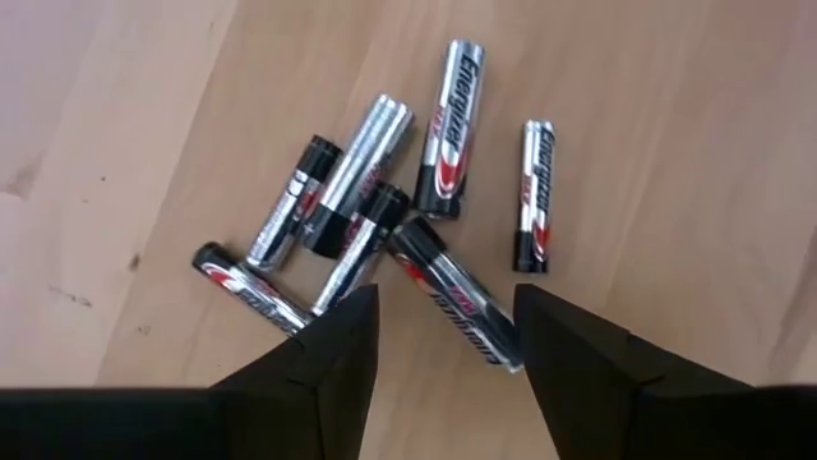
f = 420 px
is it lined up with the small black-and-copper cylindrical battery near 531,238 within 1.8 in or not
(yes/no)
yes

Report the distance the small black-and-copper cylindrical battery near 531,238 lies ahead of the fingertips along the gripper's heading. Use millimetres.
about 12 mm

